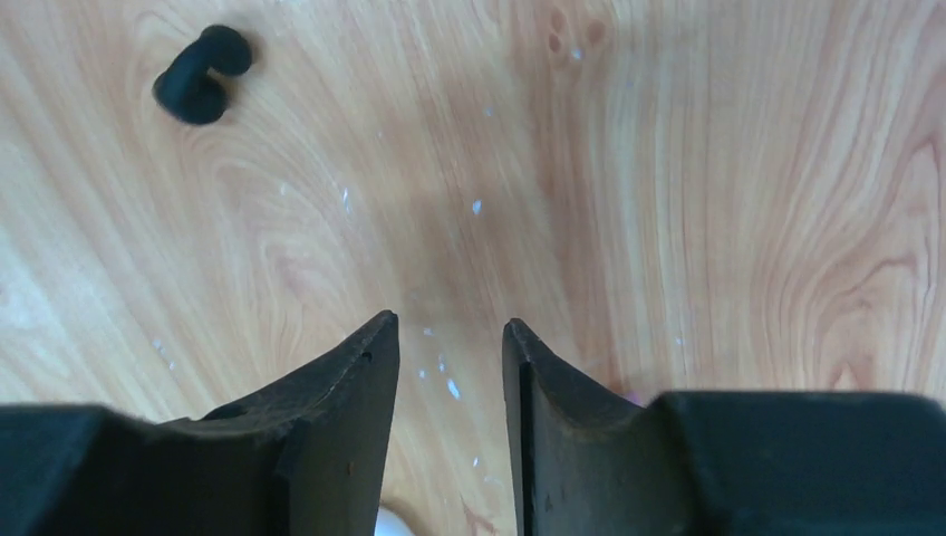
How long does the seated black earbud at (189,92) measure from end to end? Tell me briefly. 0.028 meters, roughly.
